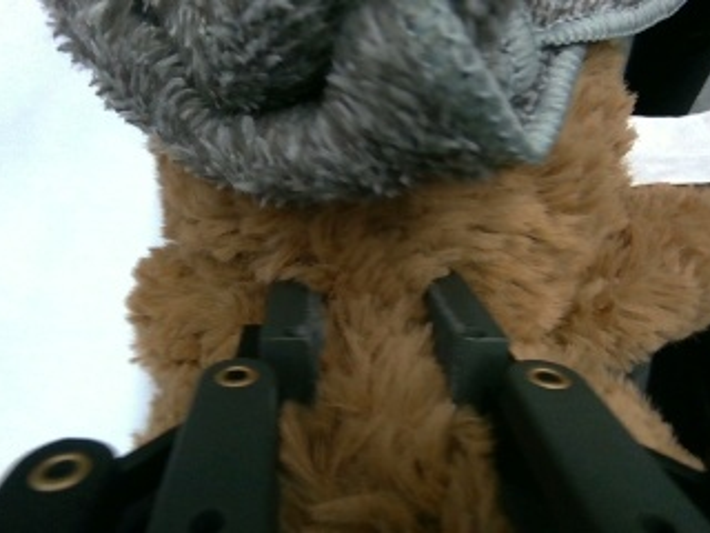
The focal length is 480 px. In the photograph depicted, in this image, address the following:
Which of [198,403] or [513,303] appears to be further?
[513,303]

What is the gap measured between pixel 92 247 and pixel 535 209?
0.190 meters

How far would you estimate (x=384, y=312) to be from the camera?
9.0 centimetres

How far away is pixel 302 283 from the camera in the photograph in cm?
9.2

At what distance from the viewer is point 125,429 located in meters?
0.180

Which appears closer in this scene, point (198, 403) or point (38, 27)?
point (198, 403)

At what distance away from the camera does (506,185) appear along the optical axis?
3.96 inches

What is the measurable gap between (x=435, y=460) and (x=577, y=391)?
0.023m

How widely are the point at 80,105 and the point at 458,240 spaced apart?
0.230 m

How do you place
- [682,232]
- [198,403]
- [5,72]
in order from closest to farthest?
1. [198,403]
2. [682,232]
3. [5,72]

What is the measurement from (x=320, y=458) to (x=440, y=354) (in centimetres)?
2.6

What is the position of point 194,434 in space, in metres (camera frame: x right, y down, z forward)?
(-0.019, 0.020, 0.057)

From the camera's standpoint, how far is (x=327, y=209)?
94 millimetres

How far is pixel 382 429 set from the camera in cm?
7.7

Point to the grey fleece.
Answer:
[349,92]

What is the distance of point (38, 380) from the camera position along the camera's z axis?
187mm

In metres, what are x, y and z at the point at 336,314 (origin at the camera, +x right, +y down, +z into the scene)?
(-0.004, 0.009, 0.090)

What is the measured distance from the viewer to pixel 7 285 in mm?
203
